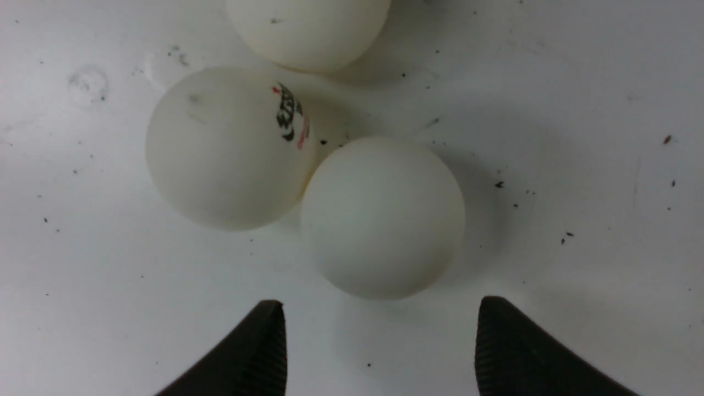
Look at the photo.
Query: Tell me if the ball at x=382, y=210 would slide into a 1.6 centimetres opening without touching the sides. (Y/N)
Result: N
